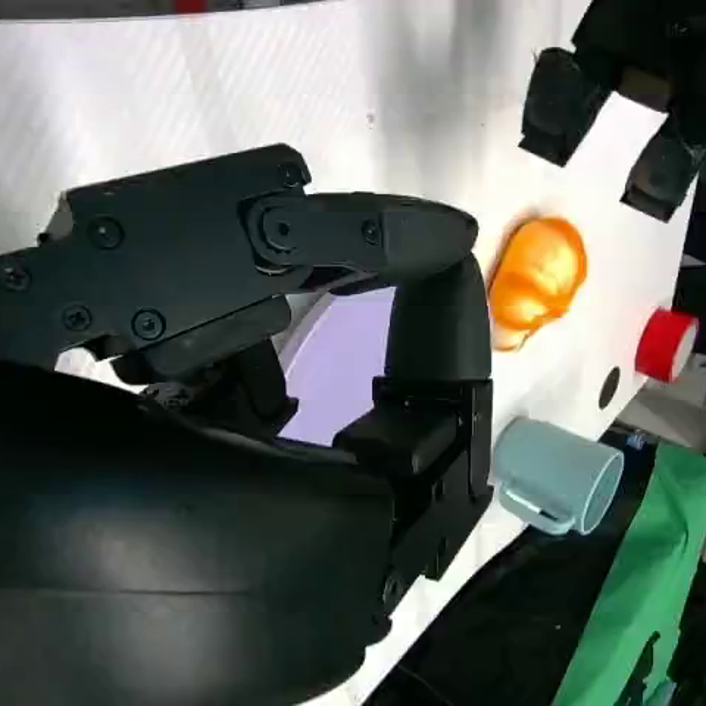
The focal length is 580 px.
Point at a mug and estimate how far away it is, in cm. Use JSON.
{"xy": [556, 478], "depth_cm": 49.1}
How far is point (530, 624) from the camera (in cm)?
90.8
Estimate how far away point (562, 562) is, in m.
1.001
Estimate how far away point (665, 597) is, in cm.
107.6
